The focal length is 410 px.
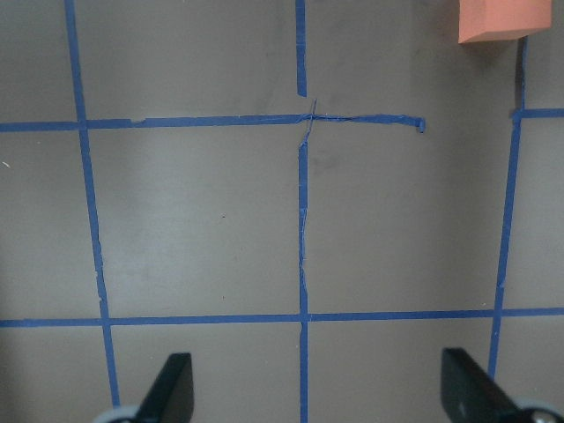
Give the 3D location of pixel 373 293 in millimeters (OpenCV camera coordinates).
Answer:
(109, 97, 494)

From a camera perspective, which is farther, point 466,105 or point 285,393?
point 285,393

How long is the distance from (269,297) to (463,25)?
367 mm

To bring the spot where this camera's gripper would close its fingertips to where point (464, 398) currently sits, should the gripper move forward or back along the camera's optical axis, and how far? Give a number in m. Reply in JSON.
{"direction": "back", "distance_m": 0.034}

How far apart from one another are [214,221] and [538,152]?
375mm

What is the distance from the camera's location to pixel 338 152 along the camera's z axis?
1.506 feet

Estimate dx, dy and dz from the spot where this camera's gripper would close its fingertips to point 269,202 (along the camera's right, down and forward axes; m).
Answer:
(-0.028, -0.070, 0.311)

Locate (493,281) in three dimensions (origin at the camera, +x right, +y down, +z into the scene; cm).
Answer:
(25.3, 8.2, 49.0)

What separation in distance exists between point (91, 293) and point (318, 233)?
0.934 feet

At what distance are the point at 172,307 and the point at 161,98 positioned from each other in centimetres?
24.6

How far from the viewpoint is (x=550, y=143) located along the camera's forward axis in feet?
1.495

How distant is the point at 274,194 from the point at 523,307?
1.095 ft

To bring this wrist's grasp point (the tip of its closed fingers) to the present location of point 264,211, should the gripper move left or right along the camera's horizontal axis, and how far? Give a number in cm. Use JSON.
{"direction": "left", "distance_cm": 3.3}

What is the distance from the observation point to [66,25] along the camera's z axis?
0.432 m

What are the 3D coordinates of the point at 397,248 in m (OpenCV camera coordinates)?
(0.134, 0.041, 0.482)

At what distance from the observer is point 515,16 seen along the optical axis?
14.68 inches

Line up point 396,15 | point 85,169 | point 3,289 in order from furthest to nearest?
point 3,289 → point 85,169 → point 396,15

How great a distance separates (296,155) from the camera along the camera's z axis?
0.460 m

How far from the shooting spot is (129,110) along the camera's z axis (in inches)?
17.73

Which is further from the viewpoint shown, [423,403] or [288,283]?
[423,403]

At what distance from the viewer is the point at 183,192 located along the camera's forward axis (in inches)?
18.48

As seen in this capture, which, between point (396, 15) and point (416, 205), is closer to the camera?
point (396, 15)

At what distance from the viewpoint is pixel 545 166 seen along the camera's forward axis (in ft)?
1.513

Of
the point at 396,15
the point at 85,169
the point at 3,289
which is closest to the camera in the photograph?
the point at 396,15

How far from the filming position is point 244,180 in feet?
1.529

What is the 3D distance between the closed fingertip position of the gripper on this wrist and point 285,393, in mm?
402

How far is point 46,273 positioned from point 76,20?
0.290 m
